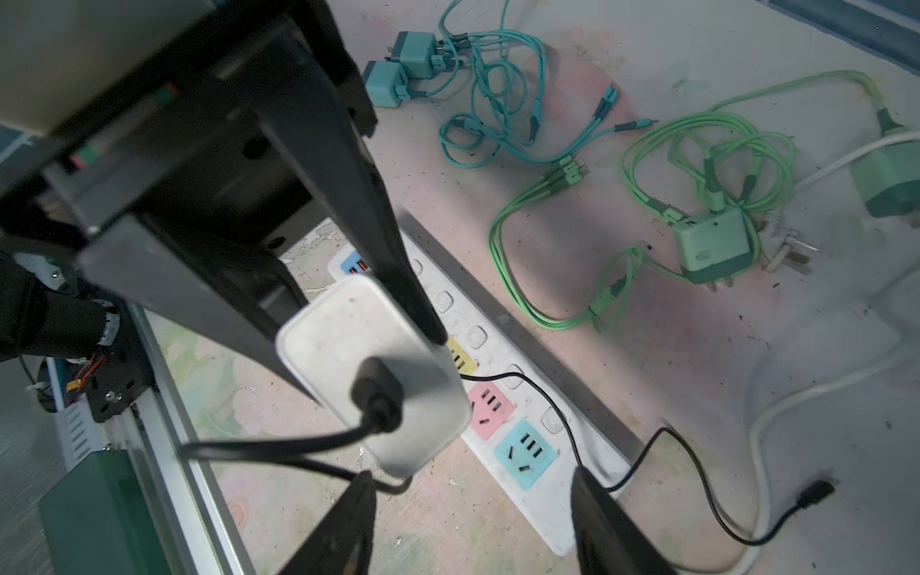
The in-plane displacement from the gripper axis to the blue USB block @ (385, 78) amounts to 3.5 in left and 5.2 in up.
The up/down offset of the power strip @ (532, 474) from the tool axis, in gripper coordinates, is 4.8 in down.
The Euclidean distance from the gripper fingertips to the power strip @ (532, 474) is 6.4 in.
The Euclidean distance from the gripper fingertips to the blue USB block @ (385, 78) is 16.1 in.
